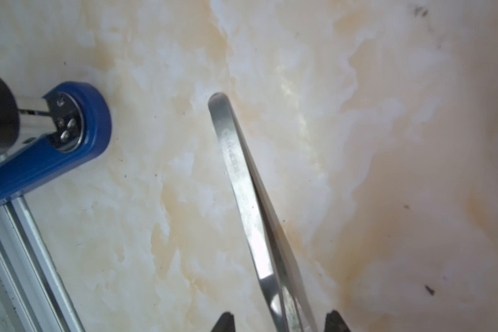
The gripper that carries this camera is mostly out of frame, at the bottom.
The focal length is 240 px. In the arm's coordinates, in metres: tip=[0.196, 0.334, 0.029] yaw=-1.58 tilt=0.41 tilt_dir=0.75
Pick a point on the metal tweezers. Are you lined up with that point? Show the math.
Metal tweezers: at (269, 245)
Where the gripper would land: (287, 294)
Offset right in the picture ≈ -0.008 m
Offset up in the picture ≈ 0.022 m
Picture right, in the arm's axes = (cos(yaw), sin(yaw)) = (cos(-1.58), sin(-1.58)) = (-0.009, -1.000)
Picture up, in the arm's axes = (-sin(yaw), cos(yaw)) = (1.000, -0.009)
Move = offset right × picture right + offset up × picture up = -0.008 × (-0.009, -1.000) + 0.022 × (1.000, -0.009) = (0.022, 0.008) m
Target = tip + move = (0.196, 0.334) + (0.022, 0.008) = (0.218, 0.342) m
Length of the move = √(0.022² + 0.008²) = 0.023 m
Lined up (within 0.02 m)? 0.023 ≥ 0.02, so no
